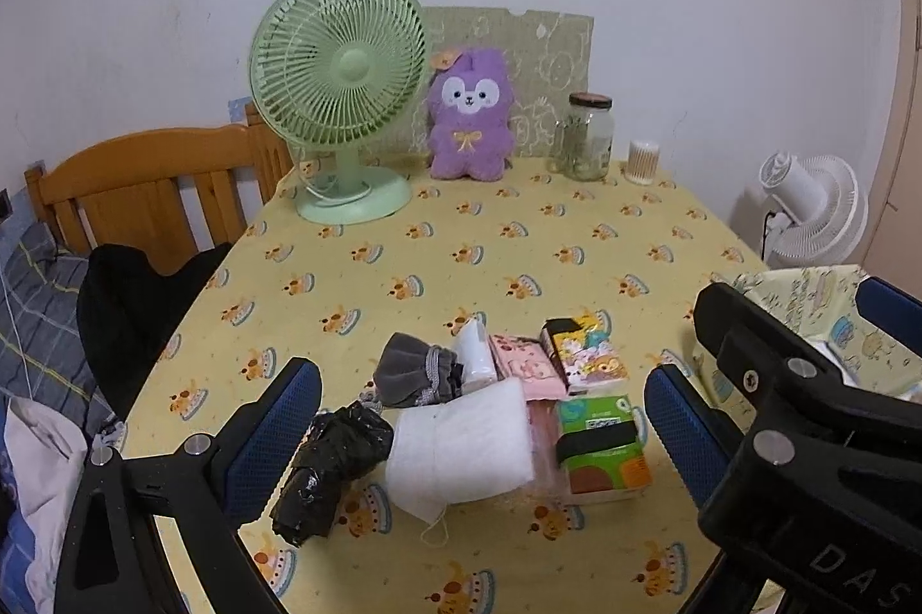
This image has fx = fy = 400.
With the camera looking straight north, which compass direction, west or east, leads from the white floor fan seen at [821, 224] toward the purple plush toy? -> West.
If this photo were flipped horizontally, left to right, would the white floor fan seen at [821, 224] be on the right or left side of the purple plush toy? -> Left.
